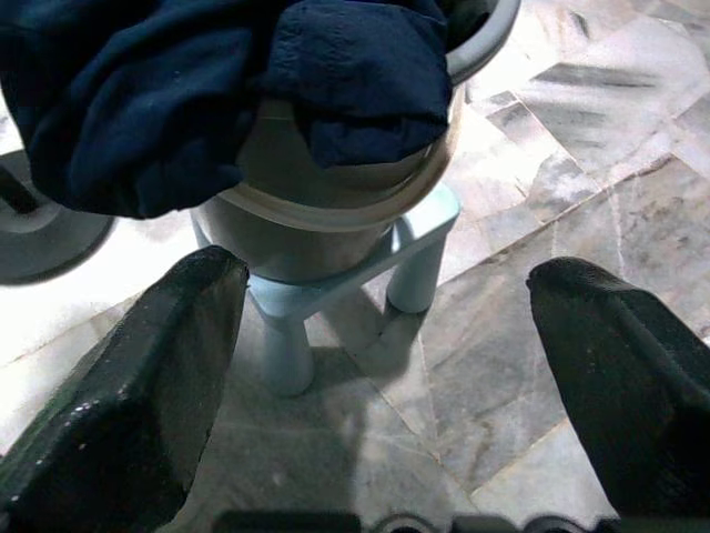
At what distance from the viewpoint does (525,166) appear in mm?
974

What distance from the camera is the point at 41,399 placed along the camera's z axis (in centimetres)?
67.0

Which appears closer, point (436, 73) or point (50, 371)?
point (436, 73)

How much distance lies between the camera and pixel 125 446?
59mm

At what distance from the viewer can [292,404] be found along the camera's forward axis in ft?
2.296

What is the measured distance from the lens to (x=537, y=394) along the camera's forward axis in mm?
743

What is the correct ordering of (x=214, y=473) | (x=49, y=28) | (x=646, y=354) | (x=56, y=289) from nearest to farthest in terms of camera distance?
(x=646, y=354) → (x=49, y=28) → (x=214, y=473) → (x=56, y=289)

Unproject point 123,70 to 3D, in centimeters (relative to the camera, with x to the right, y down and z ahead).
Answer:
(-9.6, -8.0, 18.6)

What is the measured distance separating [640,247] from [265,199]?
0.887 meters

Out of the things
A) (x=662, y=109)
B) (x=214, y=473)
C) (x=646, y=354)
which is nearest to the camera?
(x=646, y=354)

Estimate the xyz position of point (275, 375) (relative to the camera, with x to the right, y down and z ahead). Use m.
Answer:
(-0.115, 0.164, 0.656)

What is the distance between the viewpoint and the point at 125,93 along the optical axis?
18.9 cm

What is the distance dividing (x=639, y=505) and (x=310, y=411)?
26.31 inches

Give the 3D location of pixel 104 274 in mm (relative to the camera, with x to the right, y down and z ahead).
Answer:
(-426, 20, 767)

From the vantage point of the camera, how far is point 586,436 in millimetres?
83

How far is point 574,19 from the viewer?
124.1 centimetres

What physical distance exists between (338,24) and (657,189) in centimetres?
104.2

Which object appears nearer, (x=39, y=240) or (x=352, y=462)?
(x=352, y=462)

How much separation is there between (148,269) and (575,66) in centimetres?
111.5

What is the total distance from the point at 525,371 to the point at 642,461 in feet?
2.463

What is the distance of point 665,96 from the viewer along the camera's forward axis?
1.130 metres

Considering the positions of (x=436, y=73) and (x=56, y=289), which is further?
(x=56, y=289)

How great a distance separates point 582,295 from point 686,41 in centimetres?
158.0
